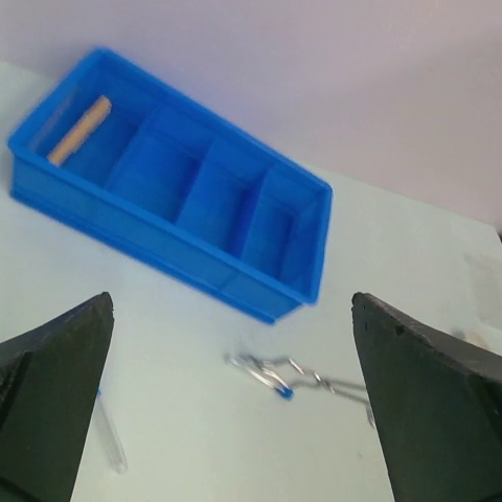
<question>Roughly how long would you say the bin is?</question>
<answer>The span of the bin along its longest direction is 347 millimetres.</answer>
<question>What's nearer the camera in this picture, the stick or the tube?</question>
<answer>Comparing how far the stick and the tube are from the camera, the nearer is the tube.</answer>
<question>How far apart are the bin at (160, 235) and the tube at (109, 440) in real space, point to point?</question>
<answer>The real-world distance between the bin and the tube is approximately 198 millimetres.</answer>
